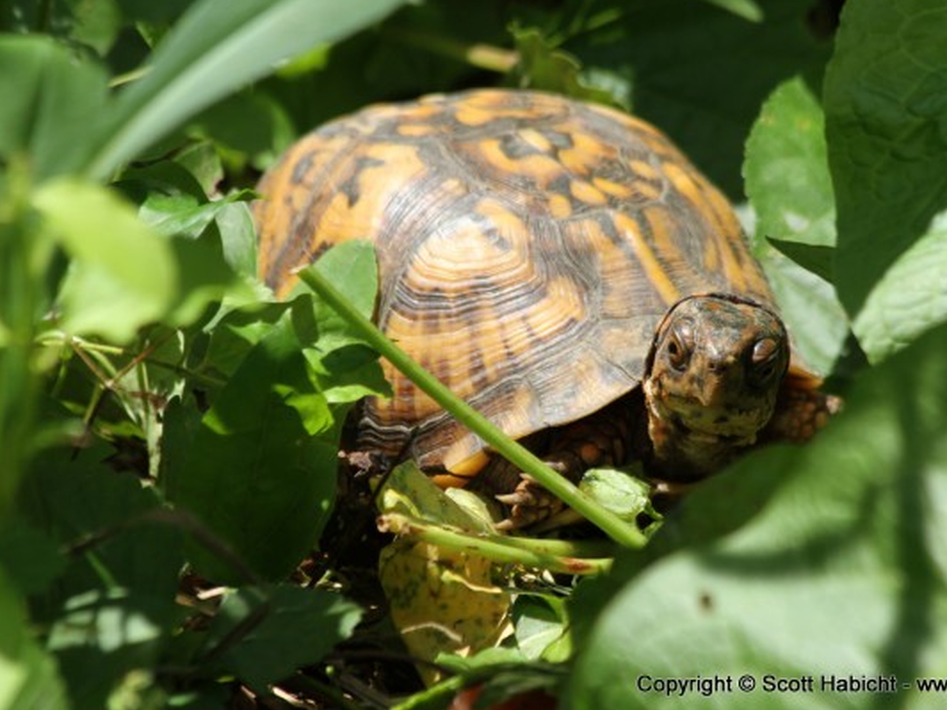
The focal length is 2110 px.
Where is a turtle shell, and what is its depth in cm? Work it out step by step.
Position in the image: (504, 255)
Endpoints: (259, 230), (764, 280)
Apparent span = √((764 − 259)² + (280 − 230)²) = 507 px
Physical span ≈ 12.0 cm
Depth = focal length × physical span ÷ apparent span = 2110 × 12.0 ÷ 507 = 49.9 cm
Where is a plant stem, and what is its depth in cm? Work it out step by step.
Position in the image: (474, 417)
Endpoints: (299, 274), (641, 545)
Apparent span = √((641 − 299)² + (545 − 274)²) = 436 px
Physical span ≈ 7.9 cm
Depth = focal length × physical span ÷ apparent span = 2110 × 7.9 ÷ 436 = 38.2 cm
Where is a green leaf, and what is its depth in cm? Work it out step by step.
Position in the image: (796, 219)
Endpoints: (778, 88), (821, 372)
Apparent span = √((821 − 778)² + (372 − 88)²) = 287 px
Physical span ≈ 6.8 cm
Depth = focal length × physical span ÷ apparent span = 2110 × 6.8 ÷ 287 = 50.0 cm
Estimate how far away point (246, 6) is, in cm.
32.3
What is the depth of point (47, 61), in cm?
31.7
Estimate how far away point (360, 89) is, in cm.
60.7
